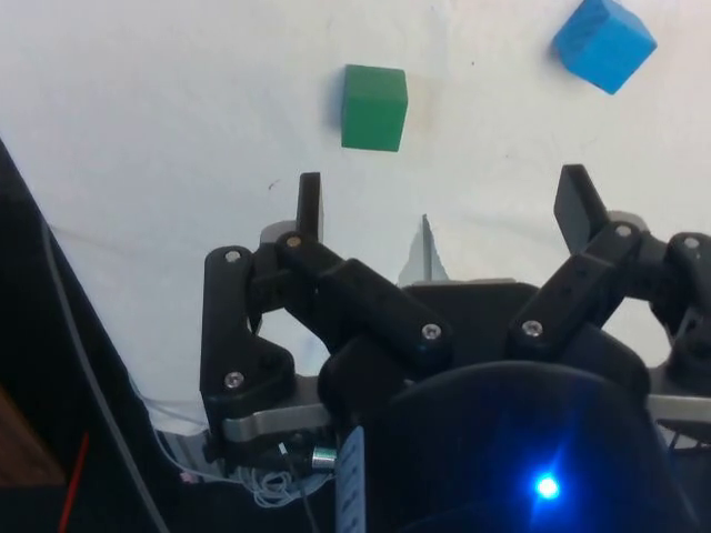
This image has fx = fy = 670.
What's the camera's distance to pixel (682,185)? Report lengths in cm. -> 67.0 centimeters
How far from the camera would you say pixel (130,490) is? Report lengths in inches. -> 44.6 inches
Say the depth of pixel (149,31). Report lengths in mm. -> 545 millimeters
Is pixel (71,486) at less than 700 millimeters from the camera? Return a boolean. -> false
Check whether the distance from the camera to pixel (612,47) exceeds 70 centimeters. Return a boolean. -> false
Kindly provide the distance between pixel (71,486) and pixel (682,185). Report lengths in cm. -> 101.2 centimeters
